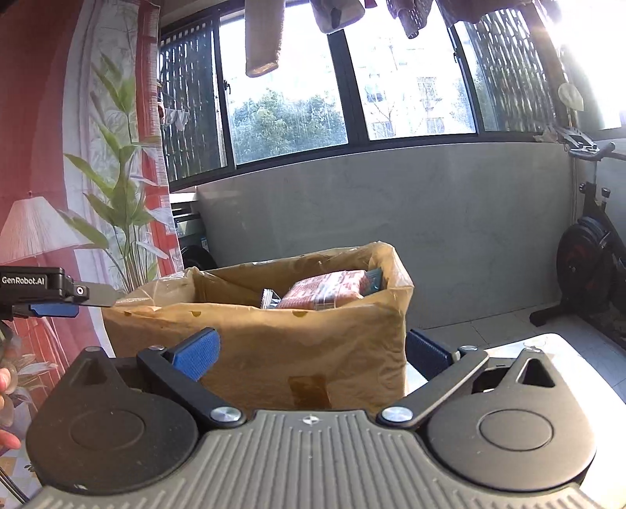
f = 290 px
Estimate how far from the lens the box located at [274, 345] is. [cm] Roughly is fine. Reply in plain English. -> Depth: 20 centimeters.
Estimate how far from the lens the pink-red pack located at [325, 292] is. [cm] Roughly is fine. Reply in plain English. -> Depth: 24 centimeters.
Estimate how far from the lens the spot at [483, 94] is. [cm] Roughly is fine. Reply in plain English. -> Depth: 133 centimeters.
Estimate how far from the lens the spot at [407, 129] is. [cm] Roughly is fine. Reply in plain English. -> Depth: 145 centimeters.
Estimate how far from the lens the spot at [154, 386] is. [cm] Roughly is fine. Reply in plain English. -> Depth: 7 centimeters.
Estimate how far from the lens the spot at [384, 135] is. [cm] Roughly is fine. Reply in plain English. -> Depth: 148 centimeters.
